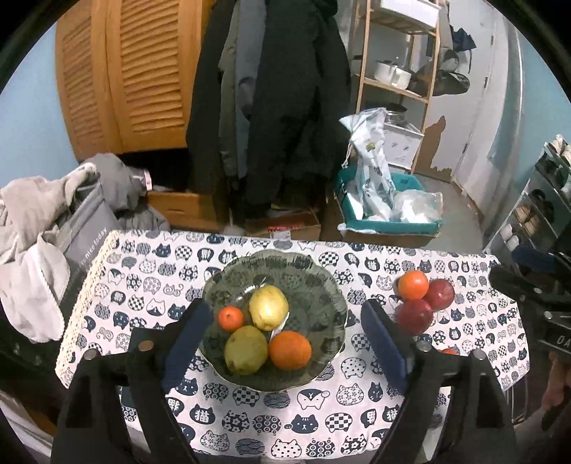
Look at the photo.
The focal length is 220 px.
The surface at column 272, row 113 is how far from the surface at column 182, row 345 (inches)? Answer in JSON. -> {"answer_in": 20.4}
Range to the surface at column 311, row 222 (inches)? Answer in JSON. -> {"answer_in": 33.1}
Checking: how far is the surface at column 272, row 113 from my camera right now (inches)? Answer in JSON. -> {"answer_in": 18.1}
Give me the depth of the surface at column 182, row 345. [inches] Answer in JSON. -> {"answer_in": 3.1}
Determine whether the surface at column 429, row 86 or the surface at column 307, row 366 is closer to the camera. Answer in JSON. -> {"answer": "surface at column 307, row 366"}
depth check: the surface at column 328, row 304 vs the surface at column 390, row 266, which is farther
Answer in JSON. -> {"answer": "surface at column 390, row 266"}
